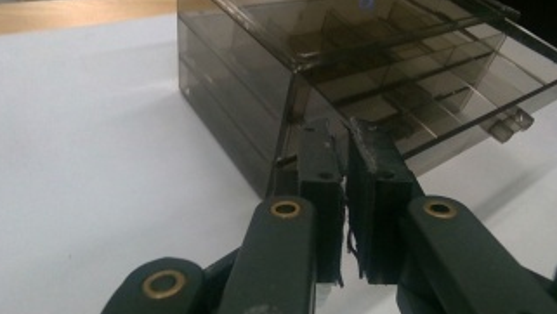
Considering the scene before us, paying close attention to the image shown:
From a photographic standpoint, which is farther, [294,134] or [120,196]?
[120,196]

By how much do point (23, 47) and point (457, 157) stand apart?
39.3 cm

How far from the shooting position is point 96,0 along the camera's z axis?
0.43 m

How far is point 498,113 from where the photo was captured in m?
0.20

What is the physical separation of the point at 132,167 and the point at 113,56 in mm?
144

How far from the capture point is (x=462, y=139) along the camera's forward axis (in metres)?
0.19

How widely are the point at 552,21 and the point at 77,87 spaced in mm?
1075

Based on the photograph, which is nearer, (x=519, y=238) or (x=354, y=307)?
(x=354, y=307)

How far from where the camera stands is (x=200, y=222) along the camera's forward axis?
0.23 meters

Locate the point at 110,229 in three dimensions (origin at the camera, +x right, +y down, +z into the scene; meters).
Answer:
(-0.096, 0.041, 0.220)

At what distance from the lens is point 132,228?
22.3 cm

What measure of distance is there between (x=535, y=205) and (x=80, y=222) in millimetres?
330

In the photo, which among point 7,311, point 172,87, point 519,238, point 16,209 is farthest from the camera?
point 172,87

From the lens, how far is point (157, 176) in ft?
0.83

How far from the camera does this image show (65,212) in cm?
22.4

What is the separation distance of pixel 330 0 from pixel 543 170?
25.0cm

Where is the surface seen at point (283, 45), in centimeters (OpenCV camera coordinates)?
(0.3, -5.6, 18.7)

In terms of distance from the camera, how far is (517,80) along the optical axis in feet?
0.96

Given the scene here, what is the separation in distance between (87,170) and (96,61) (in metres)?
0.13

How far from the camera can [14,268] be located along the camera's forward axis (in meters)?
0.20

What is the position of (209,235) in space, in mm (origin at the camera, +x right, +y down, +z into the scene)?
(-41, 46, 228)

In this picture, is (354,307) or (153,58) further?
(153,58)

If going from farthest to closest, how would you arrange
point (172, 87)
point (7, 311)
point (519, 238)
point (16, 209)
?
point (172, 87)
point (519, 238)
point (16, 209)
point (7, 311)
